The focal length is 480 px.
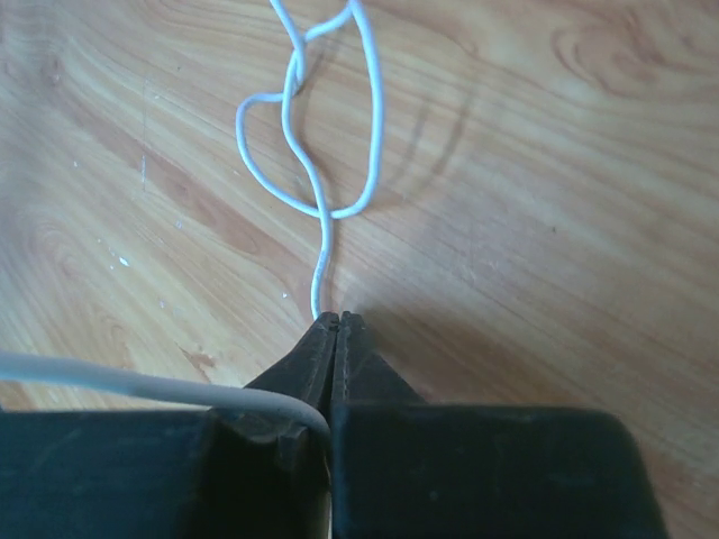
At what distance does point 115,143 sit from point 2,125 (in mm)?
159

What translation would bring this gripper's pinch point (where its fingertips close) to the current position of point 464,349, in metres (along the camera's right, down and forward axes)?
(0.035, 0.005, -0.018)

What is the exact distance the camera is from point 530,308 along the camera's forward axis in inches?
4.70

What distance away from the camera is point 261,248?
0.178 m

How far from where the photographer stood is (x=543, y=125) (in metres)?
0.114

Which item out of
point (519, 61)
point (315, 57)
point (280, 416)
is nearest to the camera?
point (280, 416)

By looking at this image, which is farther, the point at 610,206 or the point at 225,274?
the point at 225,274

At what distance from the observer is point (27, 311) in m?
0.329

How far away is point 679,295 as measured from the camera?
3.95 inches

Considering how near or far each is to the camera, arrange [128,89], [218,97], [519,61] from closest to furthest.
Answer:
[519,61] < [218,97] < [128,89]

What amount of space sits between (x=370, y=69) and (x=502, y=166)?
0.160 feet

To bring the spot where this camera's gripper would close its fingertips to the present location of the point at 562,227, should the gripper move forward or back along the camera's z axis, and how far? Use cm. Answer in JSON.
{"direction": "back", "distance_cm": 3.6}

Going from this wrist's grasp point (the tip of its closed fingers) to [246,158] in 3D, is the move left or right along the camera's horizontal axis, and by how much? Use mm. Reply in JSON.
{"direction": "left", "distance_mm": 34}

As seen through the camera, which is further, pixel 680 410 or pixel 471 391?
pixel 471 391

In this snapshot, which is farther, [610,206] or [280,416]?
[610,206]

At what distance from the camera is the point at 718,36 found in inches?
3.64

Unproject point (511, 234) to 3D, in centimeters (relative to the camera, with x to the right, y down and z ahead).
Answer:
(3.8, -0.9, 12.1)

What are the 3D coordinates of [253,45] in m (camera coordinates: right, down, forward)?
(-0.038, -0.080, 0.170)

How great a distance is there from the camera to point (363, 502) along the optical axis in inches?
1.17

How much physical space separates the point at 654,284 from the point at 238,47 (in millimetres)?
154

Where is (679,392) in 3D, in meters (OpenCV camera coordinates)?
(0.068, 0.026, 0.102)

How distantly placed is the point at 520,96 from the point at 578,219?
0.033 metres

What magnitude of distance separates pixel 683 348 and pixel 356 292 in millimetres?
87

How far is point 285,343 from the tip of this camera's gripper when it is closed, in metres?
0.033

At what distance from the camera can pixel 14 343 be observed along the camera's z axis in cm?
35.2

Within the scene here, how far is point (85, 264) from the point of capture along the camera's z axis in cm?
26.8

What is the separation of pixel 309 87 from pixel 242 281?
0.076m
